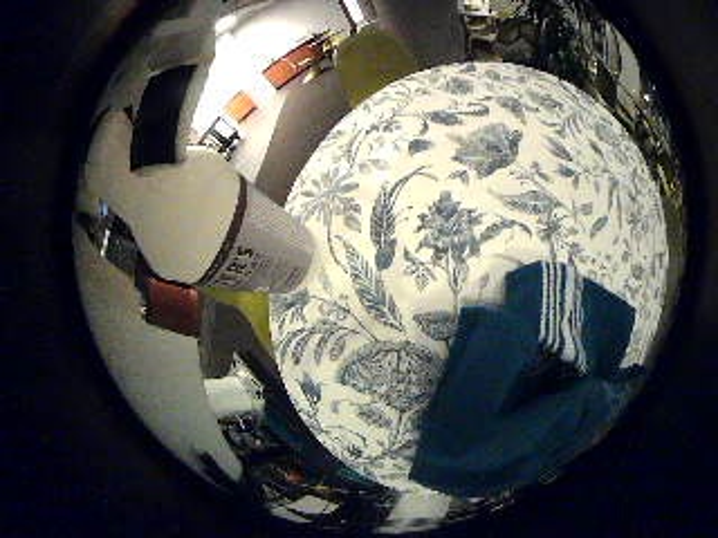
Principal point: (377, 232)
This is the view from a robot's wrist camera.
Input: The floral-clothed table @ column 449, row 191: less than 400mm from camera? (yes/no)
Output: yes
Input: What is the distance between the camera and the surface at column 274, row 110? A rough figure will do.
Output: about 2700mm
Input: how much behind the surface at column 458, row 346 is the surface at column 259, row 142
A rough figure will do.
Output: about 2157mm
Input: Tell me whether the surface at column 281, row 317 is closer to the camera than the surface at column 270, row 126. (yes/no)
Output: yes
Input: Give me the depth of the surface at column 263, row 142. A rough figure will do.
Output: about 2186mm
